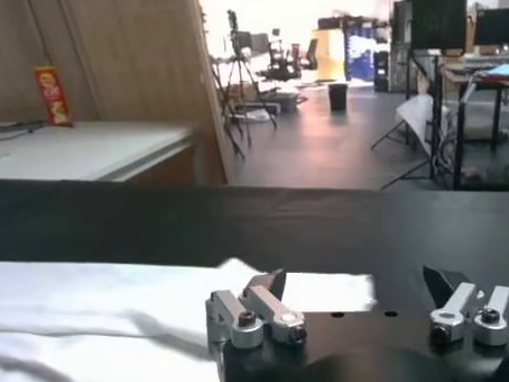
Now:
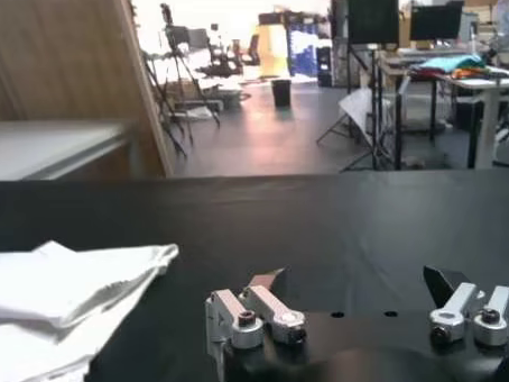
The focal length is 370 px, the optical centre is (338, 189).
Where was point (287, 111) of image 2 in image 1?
[343, 116]
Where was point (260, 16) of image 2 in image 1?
[320, 21]
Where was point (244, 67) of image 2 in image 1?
[302, 71]
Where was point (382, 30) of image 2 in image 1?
[448, 35]
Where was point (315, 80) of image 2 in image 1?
[371, 84]
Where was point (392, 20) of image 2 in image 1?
[460, 25]
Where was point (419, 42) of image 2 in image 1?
[484, 47]
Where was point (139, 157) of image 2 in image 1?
[202, 160]
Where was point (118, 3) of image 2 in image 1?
[192, 12]
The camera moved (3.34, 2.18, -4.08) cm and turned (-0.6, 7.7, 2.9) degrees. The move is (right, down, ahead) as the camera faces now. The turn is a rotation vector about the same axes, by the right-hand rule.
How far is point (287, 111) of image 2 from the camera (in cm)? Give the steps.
In image 1: (343, 116)
Lens distortion: small
Without the rotation = (343, 116) rotated by (0.6, -7.7, -2.9) degrees = (289, 112)
Disparity in x = 289 - 287 = 2 px, too small to triangulate
Depth ≈ 492.5 cm
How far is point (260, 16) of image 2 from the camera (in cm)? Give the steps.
In image 1: (320, 21)
Lens distortion: small
Without the rotation = (320, 21) rotated by (0.6, -7.7, -2.9) degrees = (260, 16)
Disparity in x = 260 - 260 = 0 px, too small to triangulate
Depth ≈ 605.0 cm
